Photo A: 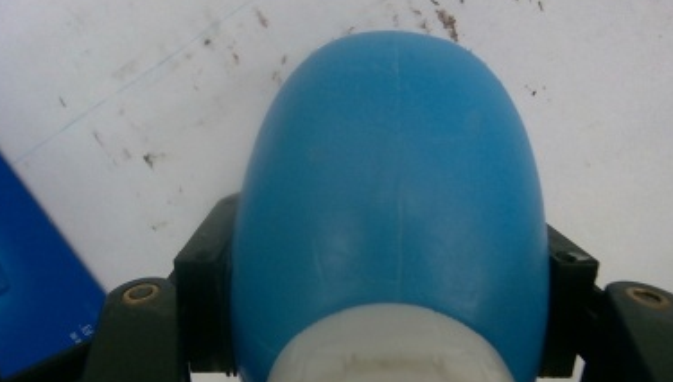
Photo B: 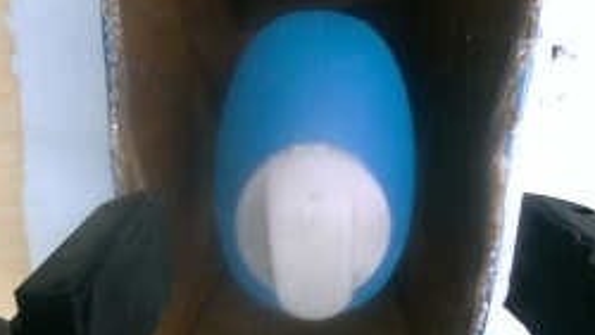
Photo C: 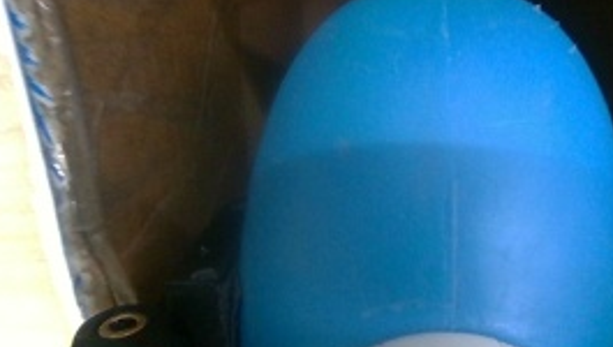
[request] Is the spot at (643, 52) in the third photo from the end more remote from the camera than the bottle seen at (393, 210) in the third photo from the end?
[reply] yes
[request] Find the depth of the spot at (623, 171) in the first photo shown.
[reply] Looks like 21.4 centimetres.
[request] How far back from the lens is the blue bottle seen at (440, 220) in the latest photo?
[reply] It's roughly 6.6 centimetres from the lens.
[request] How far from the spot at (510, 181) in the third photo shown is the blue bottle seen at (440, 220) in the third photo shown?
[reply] I'd say 1.1 centimetres.
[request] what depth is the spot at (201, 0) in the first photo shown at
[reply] Around 19.9 centimetres.
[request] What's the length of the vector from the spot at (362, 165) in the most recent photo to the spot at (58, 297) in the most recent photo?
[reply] About 27.7 centimetres apart.
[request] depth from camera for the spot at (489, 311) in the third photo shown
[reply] 6.2 centimetres or so.
